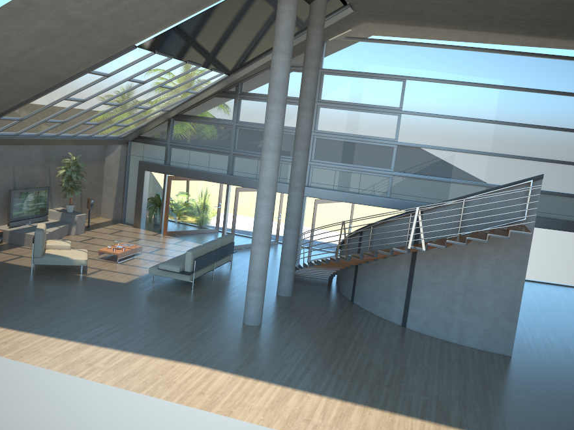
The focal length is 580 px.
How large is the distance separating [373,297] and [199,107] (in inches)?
348

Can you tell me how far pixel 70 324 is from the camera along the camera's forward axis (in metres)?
10.5

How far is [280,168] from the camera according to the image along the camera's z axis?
1761 centimetres

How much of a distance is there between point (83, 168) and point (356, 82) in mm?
9470

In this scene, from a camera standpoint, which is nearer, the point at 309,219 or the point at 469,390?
the point at 469,390

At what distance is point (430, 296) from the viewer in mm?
12118

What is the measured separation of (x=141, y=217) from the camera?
64.0ft

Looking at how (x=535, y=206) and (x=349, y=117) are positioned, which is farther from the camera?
(x=349, y=117)

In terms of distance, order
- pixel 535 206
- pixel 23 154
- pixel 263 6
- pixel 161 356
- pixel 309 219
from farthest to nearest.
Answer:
pixel 309 219 > pixel 23 154 > pixel 263 6 > pixel 535 206 > pixel 161 356

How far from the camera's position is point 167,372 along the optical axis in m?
9.05

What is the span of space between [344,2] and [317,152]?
4742mm

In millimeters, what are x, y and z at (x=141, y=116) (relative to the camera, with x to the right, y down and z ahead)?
(-4378, -2962, 17337)

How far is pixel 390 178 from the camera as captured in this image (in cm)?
1681

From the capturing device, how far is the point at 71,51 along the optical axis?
10687 mm

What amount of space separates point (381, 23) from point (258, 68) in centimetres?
373

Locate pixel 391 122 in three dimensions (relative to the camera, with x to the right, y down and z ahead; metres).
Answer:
(2.99, -2.67, 16.62)

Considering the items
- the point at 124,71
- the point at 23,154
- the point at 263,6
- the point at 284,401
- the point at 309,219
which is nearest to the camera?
the point at 284,401

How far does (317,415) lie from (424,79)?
35.9 feet

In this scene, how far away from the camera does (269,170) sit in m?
11.1

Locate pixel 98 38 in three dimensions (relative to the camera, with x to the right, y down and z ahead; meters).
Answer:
(-3.47, -3.26, 10.53)

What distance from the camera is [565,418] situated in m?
9.11

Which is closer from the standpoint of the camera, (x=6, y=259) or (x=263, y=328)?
(x=263, y=328)

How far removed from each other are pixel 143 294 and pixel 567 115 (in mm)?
12225
